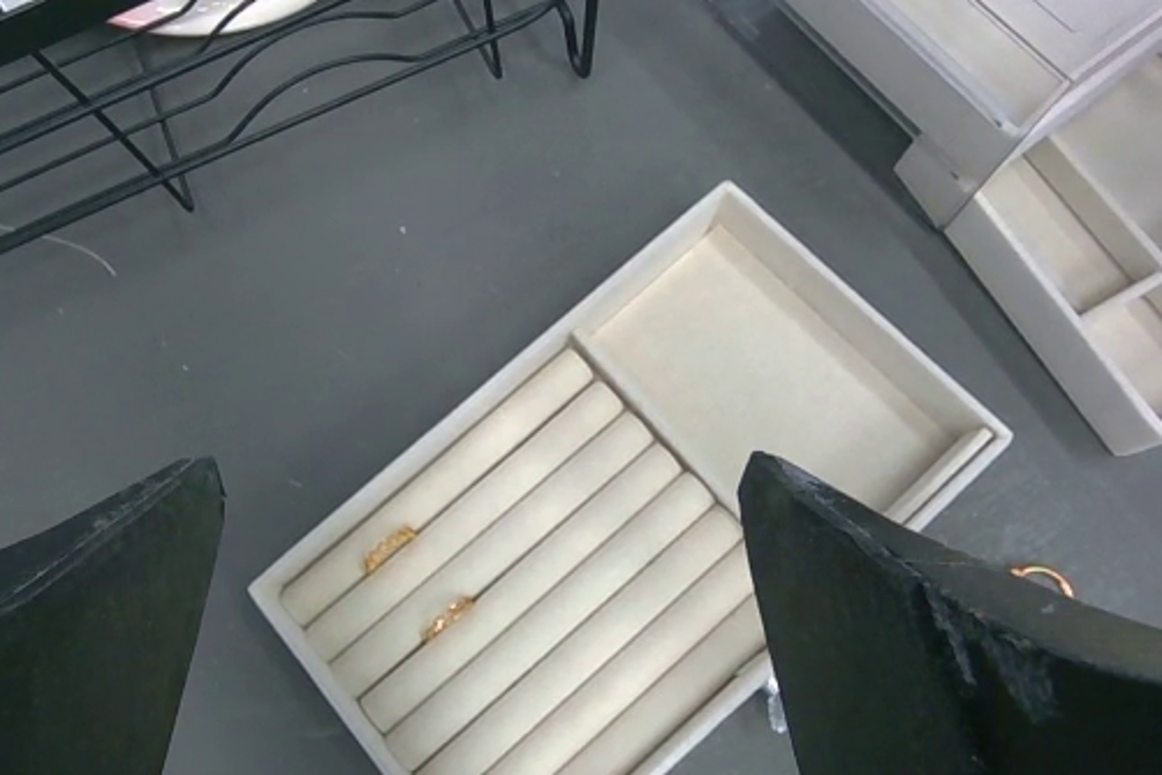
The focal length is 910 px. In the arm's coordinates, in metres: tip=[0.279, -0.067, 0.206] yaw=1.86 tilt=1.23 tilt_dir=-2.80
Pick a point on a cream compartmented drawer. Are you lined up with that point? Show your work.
Cream compartmented drawer: at (521, 616)
Spot straight below the gripper: (546, 593)
Error right in the image: about -0.008 m
Error up in the image: about -0.007 m
Image right, in the arm's axes = (cos(yaw), sin(yaw)) = (cos(1.86), sin(1.86)) = (-0.285, 0.958)
Image up, in the arm's axes = (-sin(yaw), cos(yaw)) = (-0.958, -0.285)
Move = error right * image right + error up * image up = -0.008 * (-0.285, 0.958) + (-0.007) * (-0.958, -0.285) = (0.009, -0.006) m
Goal = tip + move = (0.279, -0.067) + (0.009, -0.006) = (0.288, -0.073) m
Distance to move = sqrt(0.009^2 + (-0.006)^2) = 0.011 m
Lined up (within 0.02 m)? 0.011 < 0.02, so yes
